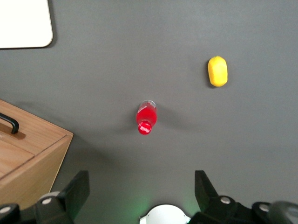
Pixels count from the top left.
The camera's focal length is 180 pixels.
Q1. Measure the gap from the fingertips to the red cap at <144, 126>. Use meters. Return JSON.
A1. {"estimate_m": 0.216}

